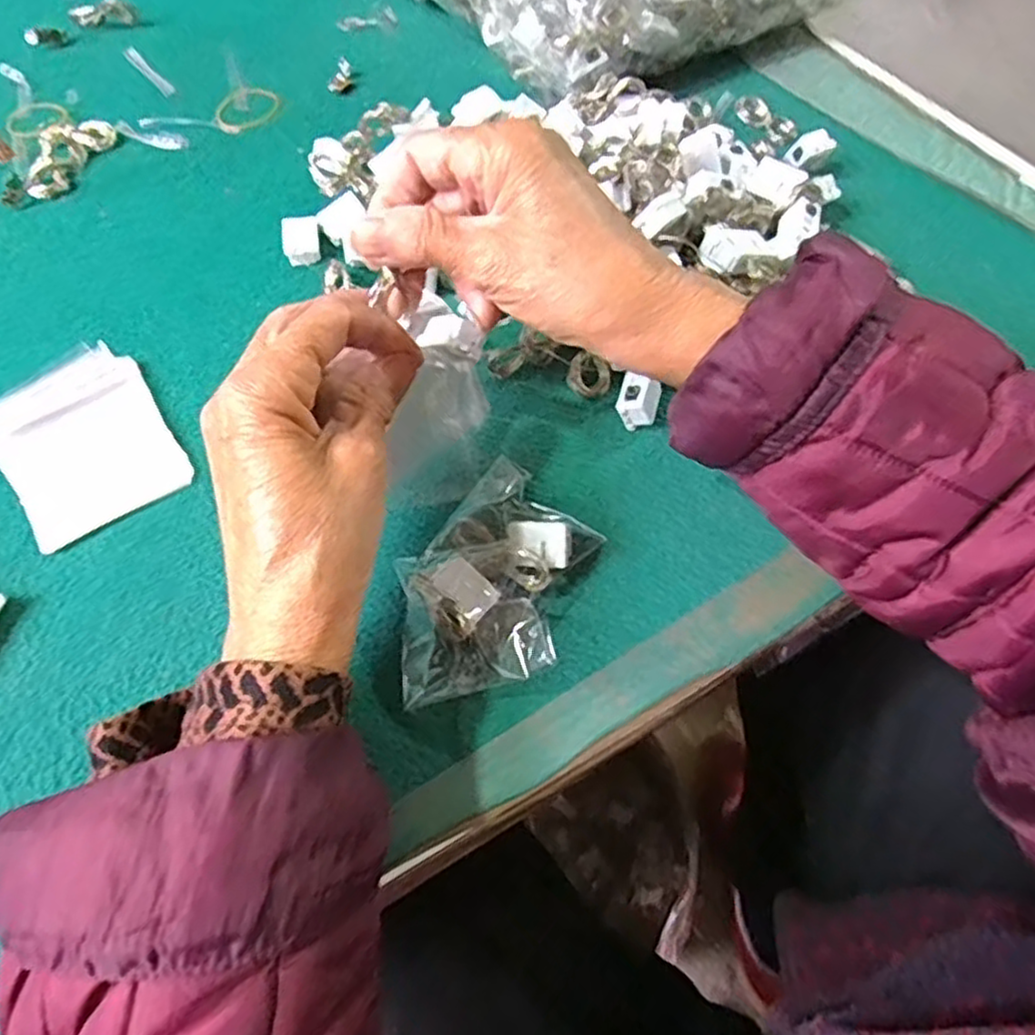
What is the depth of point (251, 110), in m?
0.486
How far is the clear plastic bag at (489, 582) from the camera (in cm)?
29.9
